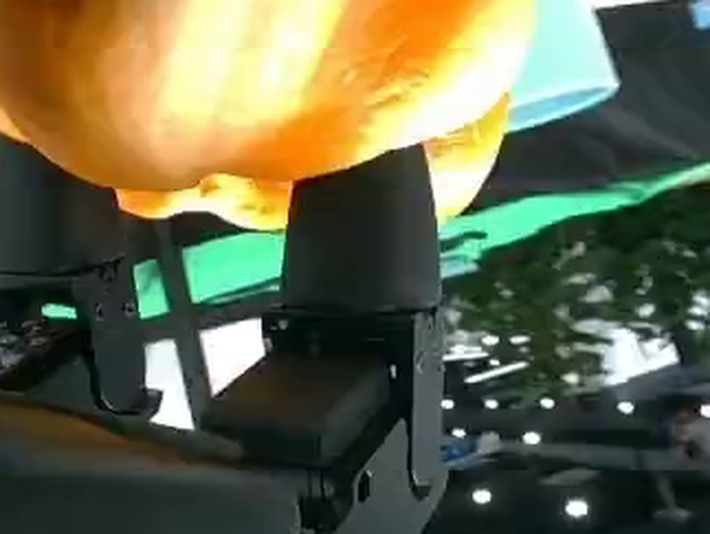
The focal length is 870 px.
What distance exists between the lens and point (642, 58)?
95.3cm

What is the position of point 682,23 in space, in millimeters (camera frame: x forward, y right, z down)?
(968, 360, -270)

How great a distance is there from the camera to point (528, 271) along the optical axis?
4.46 m

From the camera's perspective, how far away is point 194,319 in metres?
0.77

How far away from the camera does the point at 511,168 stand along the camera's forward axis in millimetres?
911

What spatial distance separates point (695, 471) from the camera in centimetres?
573.6

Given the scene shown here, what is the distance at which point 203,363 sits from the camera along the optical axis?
77.1cm

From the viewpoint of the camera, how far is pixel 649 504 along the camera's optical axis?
228.08 inches

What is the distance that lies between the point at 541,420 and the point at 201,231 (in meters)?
5.63

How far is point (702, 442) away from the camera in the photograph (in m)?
5.78

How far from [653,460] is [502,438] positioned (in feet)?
3.30

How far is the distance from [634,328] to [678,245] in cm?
49.7

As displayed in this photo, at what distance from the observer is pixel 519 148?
2.994ft

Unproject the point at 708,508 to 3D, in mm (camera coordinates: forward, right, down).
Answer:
(5645, 2266, 1557)

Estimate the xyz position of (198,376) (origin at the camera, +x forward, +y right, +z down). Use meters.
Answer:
(0.766, -0.140, 0.098)
